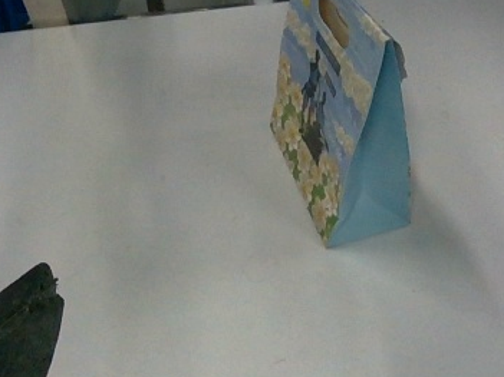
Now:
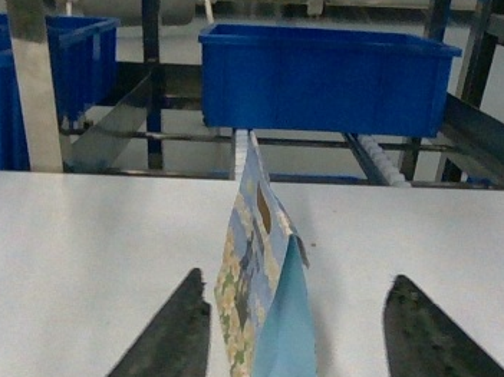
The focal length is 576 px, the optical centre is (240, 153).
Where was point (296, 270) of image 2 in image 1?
[389, 84]
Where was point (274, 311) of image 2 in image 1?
[364, 135]
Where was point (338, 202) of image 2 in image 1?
[384, 11]
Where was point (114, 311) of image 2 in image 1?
[165, 164]
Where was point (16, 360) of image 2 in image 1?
[73, 230]
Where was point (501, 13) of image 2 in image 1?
out of view
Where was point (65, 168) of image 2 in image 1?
[69, 20]
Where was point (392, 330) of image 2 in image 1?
on the gripper
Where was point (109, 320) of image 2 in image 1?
[163, 174]
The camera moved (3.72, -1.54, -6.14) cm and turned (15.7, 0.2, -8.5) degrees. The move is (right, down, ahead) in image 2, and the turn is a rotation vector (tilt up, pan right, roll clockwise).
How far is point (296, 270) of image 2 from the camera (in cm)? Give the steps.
In image 1: (389, 84)
Lens distortion: small
Corrected for the turn = (389, 84) rotated by (-15.7, -0.2, 8.5) degrees = (385, 265)
Parallax in x = 385 - 296 = 89 px
Pixels from centre = 385 - 240 = 145 px
Depth = (focal length * move right - pixels from centre * move ahead) / parallax = (576 * 3.72 - 145 * (-6.14)) / 89 = (2142.72 - (-890.3)) / 89 = 3033.02 / 89 = 34.1 cm
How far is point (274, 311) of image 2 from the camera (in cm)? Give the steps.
In image 1: (364, 135)
Lens distortion: small
Corrected for the turn = (364, 135) rotated by (-15.7, -0.2, 8.5) degrees = (355, 314)
Parallax in x = 355 - 274 = 81 px
Pixels from centre = 355 - 240 = 115 px
Depth = (focal length * move right - pixels from centre * move ahead) / parallax = (576 * 3.72 - 115 * (-6.14)) / 81 = (2142.72 - (-706.1)) / 81 = 2848.82 / 81 = 35.2 cm
